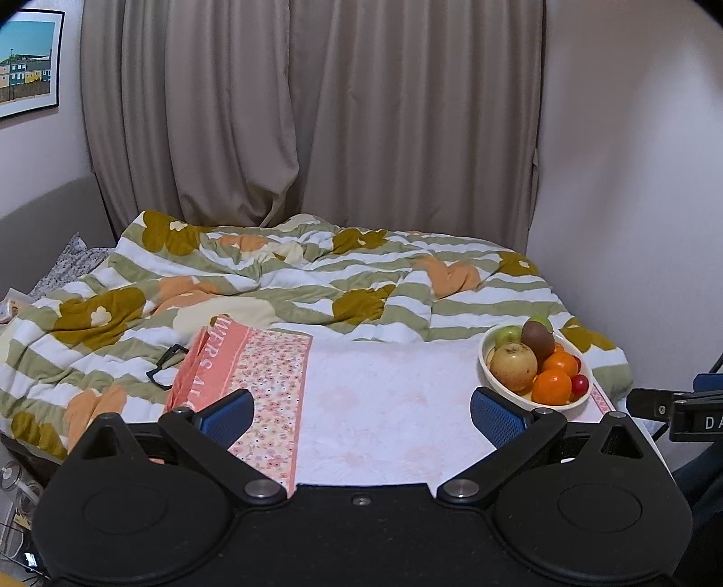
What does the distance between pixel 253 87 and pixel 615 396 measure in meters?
1.608

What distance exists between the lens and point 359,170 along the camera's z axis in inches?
57.16

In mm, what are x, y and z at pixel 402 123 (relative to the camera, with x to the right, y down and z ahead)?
(174, -840, 1304)

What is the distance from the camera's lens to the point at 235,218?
1418 mm

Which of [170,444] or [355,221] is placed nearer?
[170,444]

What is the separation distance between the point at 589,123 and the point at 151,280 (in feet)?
5.405

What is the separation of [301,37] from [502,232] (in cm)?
135.6

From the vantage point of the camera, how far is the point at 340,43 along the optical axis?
3.489ft

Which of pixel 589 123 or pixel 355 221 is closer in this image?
pixel 589 123

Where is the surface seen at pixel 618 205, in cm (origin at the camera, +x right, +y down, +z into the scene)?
(85.7, -36.8, 84.8)

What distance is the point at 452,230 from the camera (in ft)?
5.331

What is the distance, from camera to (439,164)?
1.428 m

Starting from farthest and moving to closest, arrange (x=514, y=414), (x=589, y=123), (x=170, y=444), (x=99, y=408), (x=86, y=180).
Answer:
(x=86, y=180) > (x=589, y=123) > (x=99, y=408) > (x=514, y=414) > (x=170, y=444)

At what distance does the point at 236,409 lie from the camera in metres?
0.119

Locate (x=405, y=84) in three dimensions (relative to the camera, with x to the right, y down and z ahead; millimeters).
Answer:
(182, -991, 1199)

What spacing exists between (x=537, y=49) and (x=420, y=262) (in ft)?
3.873

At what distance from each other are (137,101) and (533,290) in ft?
6.065

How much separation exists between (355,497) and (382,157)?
1.545 metres

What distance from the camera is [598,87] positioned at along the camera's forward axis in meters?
0.783

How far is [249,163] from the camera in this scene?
4.145ft

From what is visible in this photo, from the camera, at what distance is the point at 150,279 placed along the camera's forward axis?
0.940m

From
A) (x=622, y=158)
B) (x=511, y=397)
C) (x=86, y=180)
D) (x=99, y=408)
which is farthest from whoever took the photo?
(x=86, y=180)

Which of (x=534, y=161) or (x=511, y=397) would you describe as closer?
(x=511, y=397)
